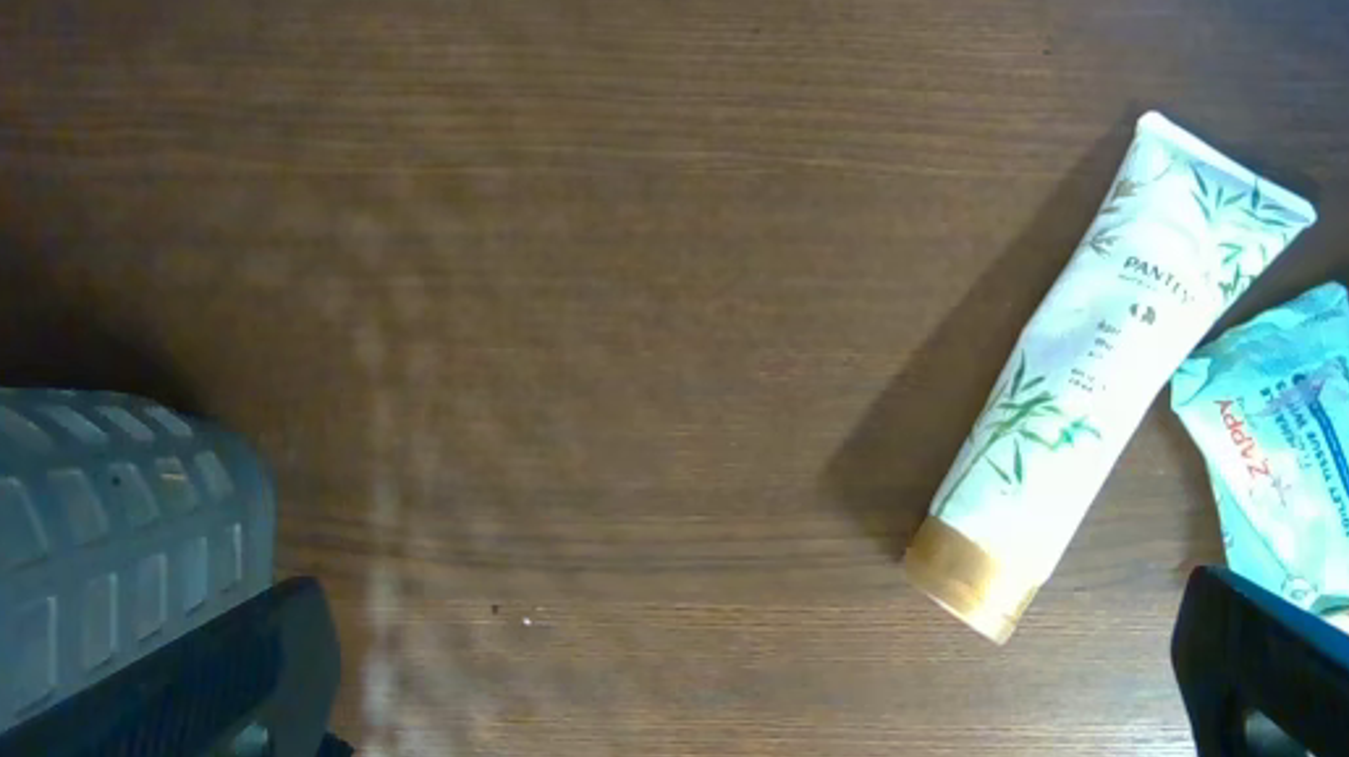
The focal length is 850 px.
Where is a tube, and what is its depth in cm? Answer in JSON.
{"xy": [1193, 226], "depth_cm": 32.8}
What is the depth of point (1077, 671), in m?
0.35
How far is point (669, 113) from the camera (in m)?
0.35
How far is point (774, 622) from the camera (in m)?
0.35
